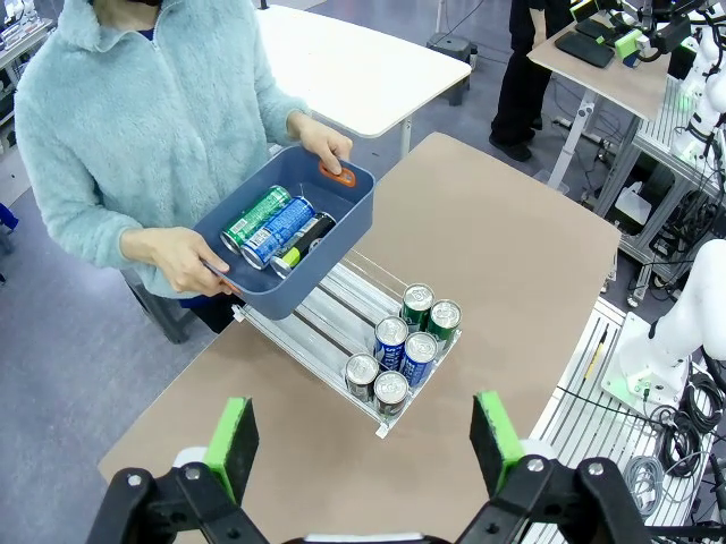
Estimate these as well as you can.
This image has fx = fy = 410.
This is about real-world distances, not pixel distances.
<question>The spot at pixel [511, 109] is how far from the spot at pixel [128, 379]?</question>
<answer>The distance is about 246 cm.</answer>
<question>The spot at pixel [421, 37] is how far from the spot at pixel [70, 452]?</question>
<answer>The distance is about 401 cm.</answer>
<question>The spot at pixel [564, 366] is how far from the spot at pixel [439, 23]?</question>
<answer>The distance is about 355 cm.</answer>
